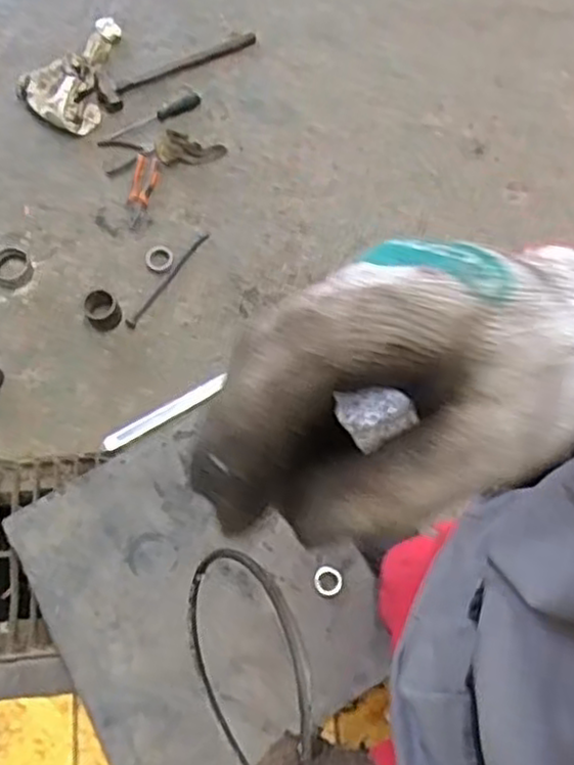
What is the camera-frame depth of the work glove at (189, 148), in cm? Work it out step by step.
Edges: (157, 139), (222, 158)
True size across the view ~ 15.9 cm
Size in the image = sqrt((222 - 157)**2 + (158 - 139)**2) = 68 px
Focal length ~ 740 px
Distance = focal length * true size / size in the image = 740 * 15.9 / 68 = 173.0 cm
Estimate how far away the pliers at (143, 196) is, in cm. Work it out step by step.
Edges: (151, 155), (132, 229)
True size across the view ~ 17.5 cm
Size in the image = sqrt((151 - 132)**2 + (229 - 155)**2) = 76 px
Distance = focal length * true size / size in the image = 740 * 17.5 / 76 = 170.4 cm
